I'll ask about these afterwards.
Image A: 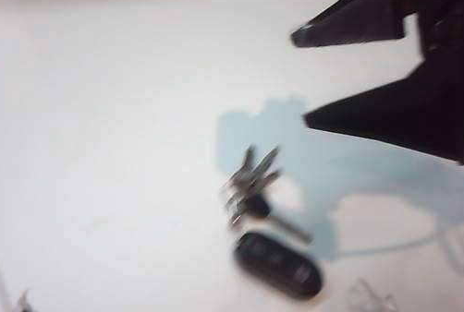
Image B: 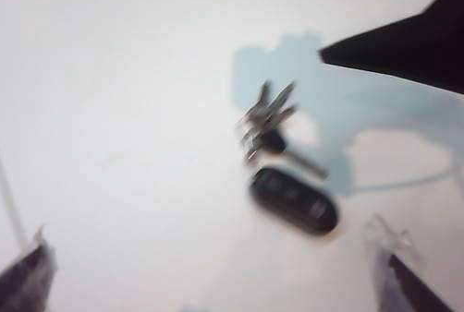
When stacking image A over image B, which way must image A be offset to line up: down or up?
Up
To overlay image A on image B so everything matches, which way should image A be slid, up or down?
Up
